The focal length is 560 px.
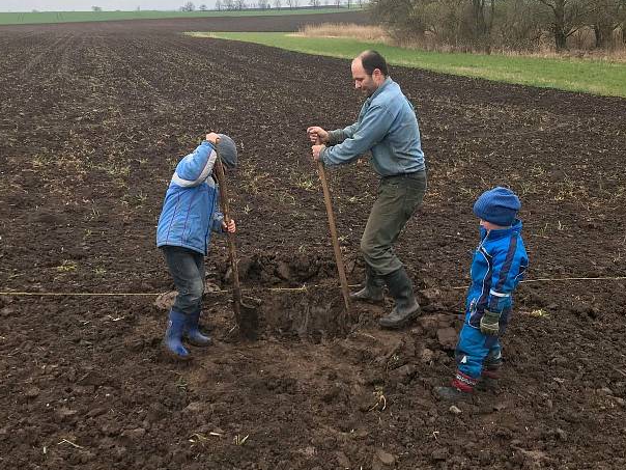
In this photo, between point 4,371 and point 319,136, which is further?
point 319,136

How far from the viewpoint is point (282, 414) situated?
396 cm

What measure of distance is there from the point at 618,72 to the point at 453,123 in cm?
1526

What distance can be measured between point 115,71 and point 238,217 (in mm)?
20360

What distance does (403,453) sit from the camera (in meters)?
3.58

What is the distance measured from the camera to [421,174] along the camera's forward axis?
486 cm

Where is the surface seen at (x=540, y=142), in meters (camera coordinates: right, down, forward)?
(5.06, -2.05, 12.36)

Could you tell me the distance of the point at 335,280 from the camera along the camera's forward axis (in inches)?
239

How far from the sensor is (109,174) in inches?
383

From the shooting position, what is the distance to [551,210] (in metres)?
8.15

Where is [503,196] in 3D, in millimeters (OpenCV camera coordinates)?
(1277, -259, 3752)

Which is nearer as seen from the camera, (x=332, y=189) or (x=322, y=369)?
(x=322, y=369)

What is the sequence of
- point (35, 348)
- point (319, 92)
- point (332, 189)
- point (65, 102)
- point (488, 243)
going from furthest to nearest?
point (319, 92), point (65, 102), point (332, 189), point (35, 348), point (488, 243)

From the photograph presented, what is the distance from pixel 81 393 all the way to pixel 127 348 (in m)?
0.62

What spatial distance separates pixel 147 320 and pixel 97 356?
0.66 meters

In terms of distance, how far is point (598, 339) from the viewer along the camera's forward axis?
4784 millimetres

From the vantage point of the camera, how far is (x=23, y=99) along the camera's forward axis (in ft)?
56.2

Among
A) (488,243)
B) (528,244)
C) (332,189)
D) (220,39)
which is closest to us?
(488,243)

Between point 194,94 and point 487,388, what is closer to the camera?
point 487,388

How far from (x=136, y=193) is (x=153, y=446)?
19.0 feet

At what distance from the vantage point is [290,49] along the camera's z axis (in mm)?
42878

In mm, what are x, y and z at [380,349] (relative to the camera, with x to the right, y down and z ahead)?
(568, 947, 4740)

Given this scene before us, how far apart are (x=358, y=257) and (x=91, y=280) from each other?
2844 mm
